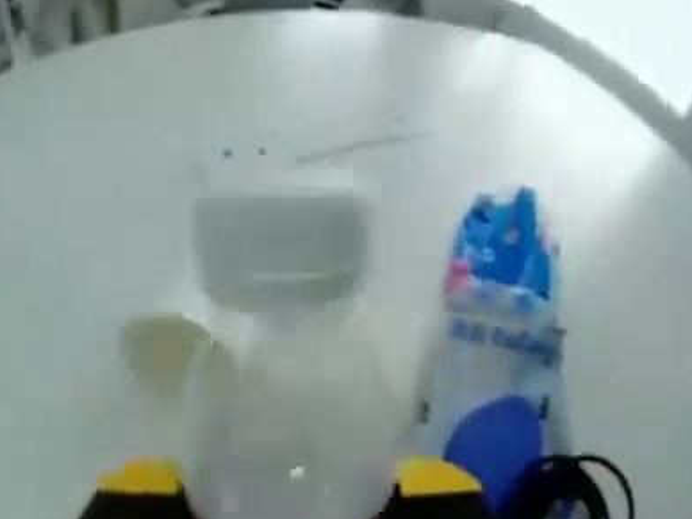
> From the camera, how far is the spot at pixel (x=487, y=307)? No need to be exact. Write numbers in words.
Two hundred forty-seven millimetres
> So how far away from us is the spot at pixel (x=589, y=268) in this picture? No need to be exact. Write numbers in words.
Three hundred fifty-nine millimetres
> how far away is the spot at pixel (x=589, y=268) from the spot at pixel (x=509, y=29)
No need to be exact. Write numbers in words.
Two thousand three hundred sixty-five millimetres
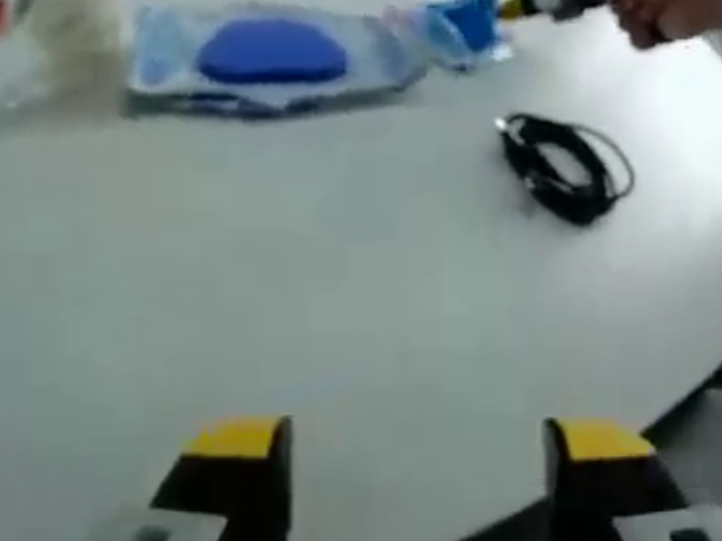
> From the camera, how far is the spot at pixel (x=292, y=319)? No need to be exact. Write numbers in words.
One hundred eighty-five millimetres
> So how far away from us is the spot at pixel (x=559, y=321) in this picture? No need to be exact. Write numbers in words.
Two hundred nineteen millimetres
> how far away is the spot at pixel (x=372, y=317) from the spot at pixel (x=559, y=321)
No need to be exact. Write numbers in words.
One hundred ten millimetres
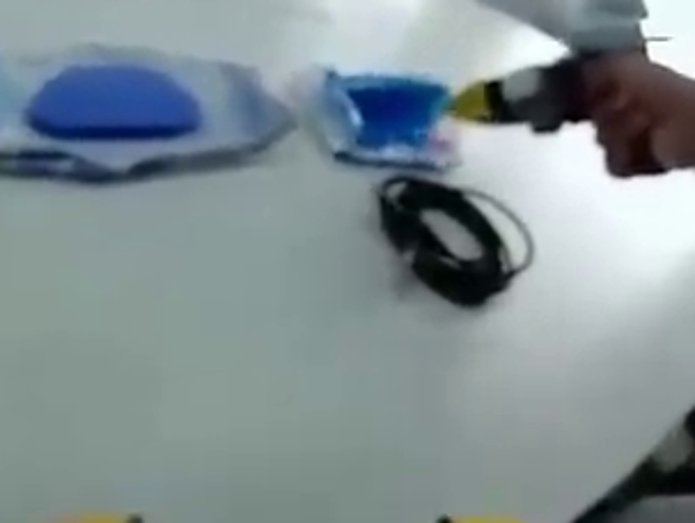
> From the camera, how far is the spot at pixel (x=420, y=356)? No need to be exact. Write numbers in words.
Two hundred fifty-one millimetres
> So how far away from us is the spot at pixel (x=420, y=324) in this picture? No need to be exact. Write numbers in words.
Two hundred sixty-seven millimetres
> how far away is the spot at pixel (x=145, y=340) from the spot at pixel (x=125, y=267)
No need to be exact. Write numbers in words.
Forty millimetres
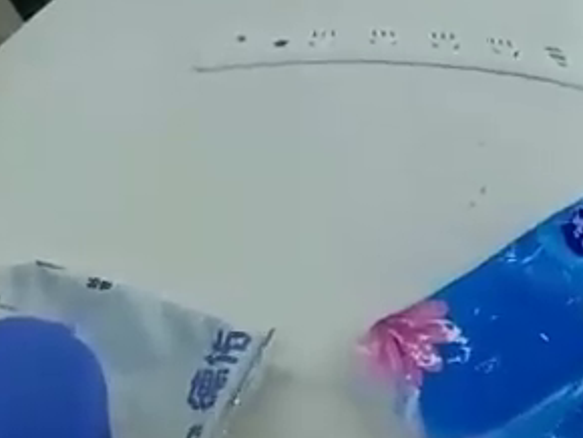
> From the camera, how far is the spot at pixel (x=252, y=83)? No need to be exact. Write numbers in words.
Two hundred sixty millimetres
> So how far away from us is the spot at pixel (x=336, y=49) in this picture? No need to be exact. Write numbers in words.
Two hundred seventy millimetres
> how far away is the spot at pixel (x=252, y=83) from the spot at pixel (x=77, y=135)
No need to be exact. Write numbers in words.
One hundred twenty-six millimetres
